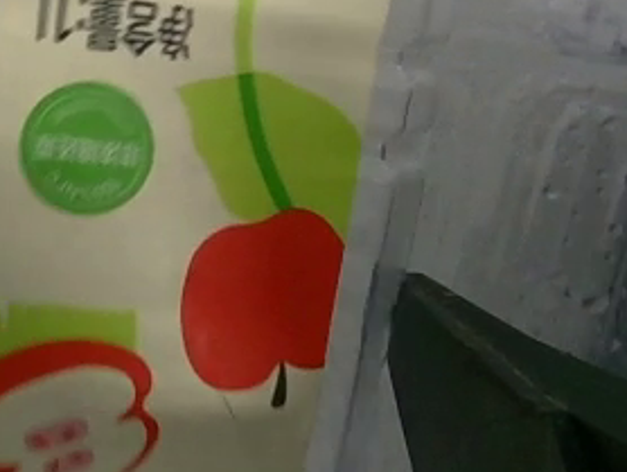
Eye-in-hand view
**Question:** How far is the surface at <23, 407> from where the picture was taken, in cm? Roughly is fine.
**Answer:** 12 cm.

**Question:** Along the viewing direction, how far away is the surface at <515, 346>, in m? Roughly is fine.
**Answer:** 0.11 m.

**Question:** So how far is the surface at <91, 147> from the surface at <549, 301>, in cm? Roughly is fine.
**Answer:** 15 cm.

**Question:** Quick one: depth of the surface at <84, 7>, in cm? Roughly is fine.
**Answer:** 11 cm.

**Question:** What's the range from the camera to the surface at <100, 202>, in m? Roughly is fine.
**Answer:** 0.12 m.

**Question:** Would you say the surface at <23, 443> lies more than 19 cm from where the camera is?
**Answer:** No.

